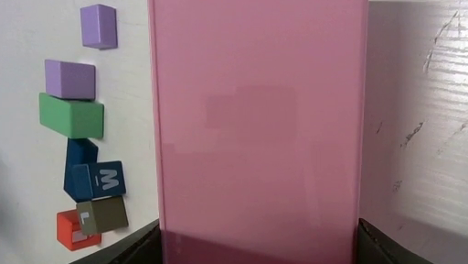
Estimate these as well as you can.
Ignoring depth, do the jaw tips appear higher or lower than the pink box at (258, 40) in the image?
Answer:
lower
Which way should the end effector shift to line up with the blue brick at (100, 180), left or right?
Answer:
left
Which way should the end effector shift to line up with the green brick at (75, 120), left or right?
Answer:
left
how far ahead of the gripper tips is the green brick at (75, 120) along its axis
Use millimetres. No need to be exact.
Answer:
152 mm
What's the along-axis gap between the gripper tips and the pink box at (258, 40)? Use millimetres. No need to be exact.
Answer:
26 mm
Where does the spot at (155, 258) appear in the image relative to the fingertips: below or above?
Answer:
below
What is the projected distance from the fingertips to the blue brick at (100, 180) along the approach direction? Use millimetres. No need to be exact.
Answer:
112 mm
